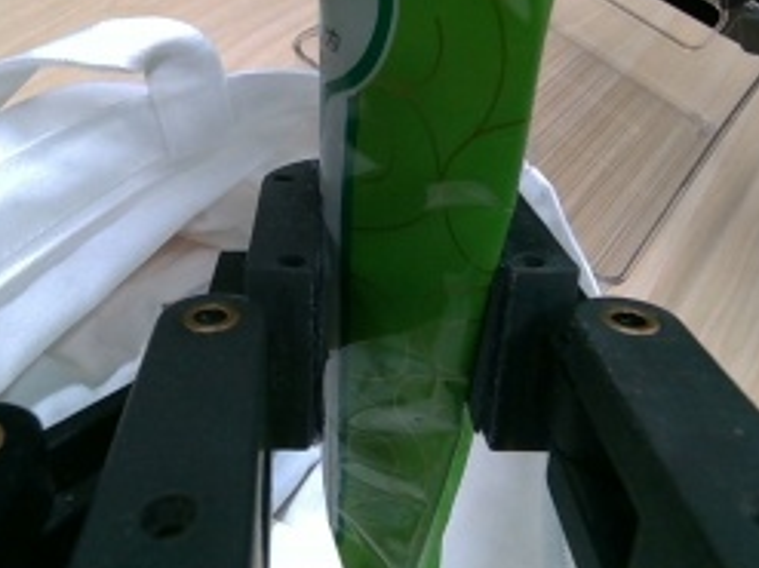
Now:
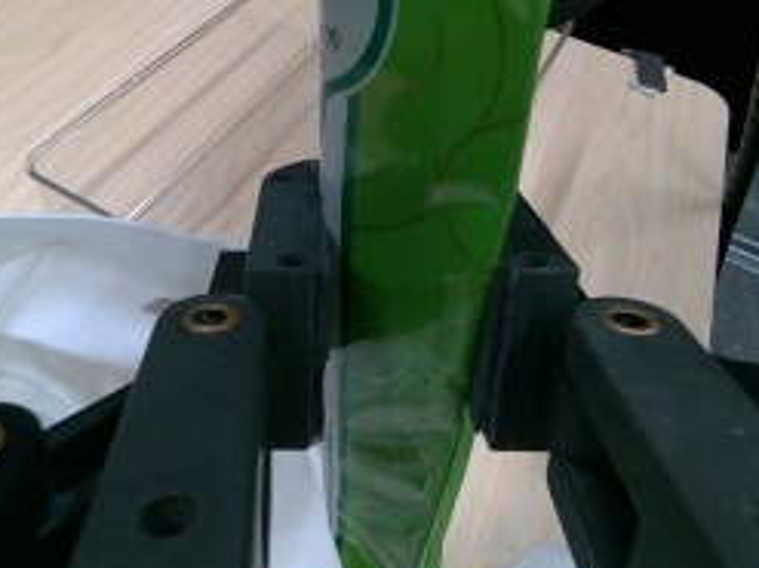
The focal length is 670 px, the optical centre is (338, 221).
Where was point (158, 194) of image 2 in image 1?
hidden
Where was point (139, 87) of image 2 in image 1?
hidden
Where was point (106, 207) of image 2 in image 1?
hidden
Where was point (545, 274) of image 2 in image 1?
on the gripper
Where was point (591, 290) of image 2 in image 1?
[758, 294]
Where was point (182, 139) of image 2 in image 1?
hidden
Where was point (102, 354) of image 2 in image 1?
hidden
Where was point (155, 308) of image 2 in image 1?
hidden
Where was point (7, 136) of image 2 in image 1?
[225, 29]
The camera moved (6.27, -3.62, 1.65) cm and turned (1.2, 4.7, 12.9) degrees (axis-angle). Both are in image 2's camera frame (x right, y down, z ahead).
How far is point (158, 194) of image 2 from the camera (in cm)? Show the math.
Same point in image 1: hidden, so can't triangulate
Depth by eye ≈ 35.3 cm
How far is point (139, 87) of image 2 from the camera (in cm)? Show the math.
Same point in image 1: hidden, so can't triangulate
Depth by eye ≈ 40.8 cm
